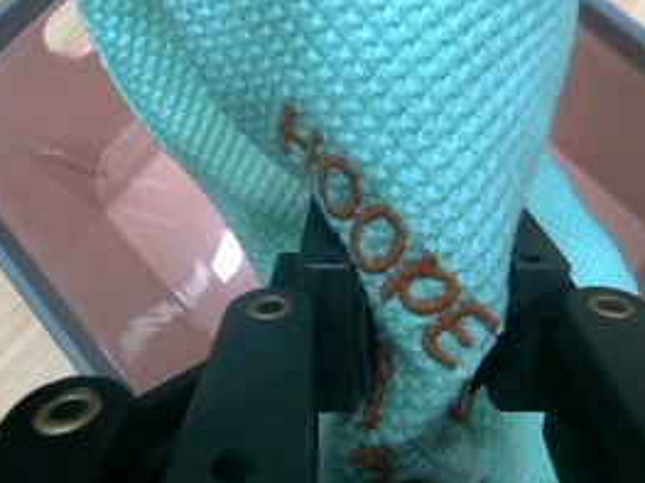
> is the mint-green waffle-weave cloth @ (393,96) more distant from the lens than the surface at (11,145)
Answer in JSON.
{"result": false}
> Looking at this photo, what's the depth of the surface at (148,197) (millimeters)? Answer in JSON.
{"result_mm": 284}
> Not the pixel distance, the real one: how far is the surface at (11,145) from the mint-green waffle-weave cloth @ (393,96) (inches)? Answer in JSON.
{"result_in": 8.6}
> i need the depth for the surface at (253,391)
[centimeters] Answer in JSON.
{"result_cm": 6.2}
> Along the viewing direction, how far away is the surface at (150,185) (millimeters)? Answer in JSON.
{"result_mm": 285}
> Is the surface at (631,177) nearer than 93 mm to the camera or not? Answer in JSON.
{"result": false}
